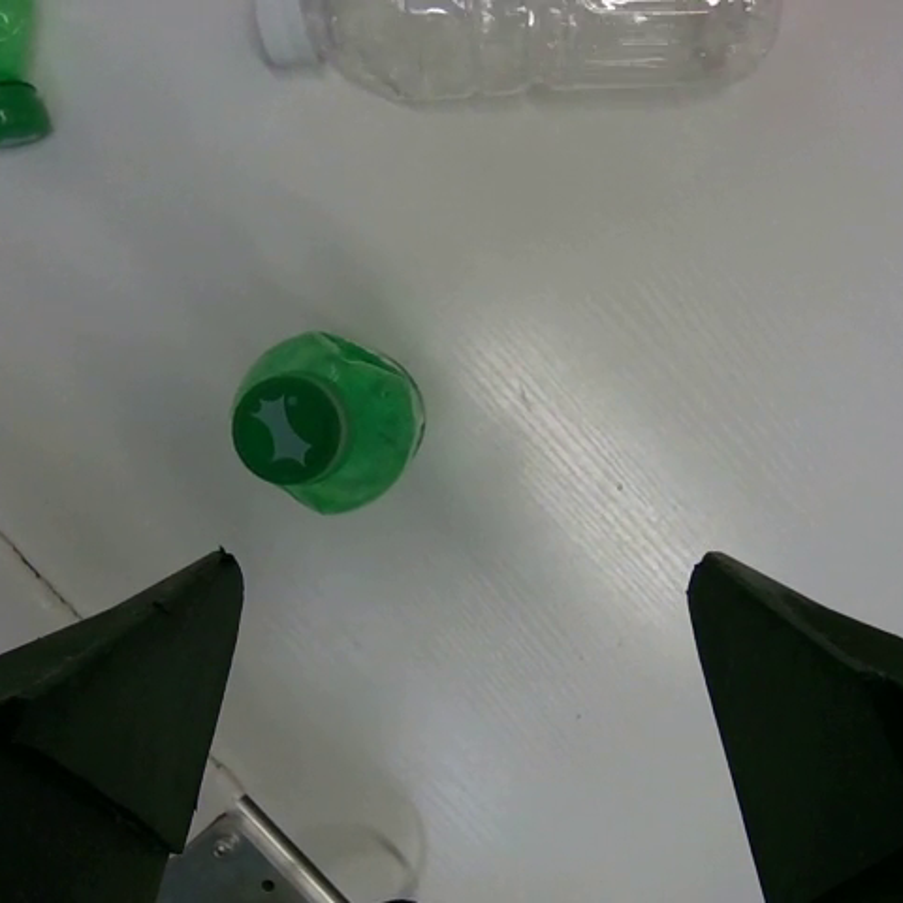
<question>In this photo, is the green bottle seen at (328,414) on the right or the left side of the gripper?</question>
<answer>left</answer>
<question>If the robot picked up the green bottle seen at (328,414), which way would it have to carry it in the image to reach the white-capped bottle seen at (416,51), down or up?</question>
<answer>up</answer>
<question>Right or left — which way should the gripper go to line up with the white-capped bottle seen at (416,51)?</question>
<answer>left</answer>
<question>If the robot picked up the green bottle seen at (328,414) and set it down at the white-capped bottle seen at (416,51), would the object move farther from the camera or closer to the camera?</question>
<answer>farther</answer>
